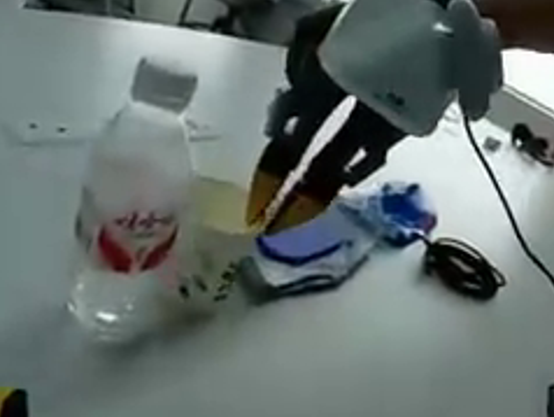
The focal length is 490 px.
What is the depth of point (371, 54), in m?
0.230
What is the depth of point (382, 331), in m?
0.409
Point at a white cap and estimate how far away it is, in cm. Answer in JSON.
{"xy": [164, 82], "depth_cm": 23.3}
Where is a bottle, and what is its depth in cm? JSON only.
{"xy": [138, 182], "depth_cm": 24.3}
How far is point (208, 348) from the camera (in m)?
0.317
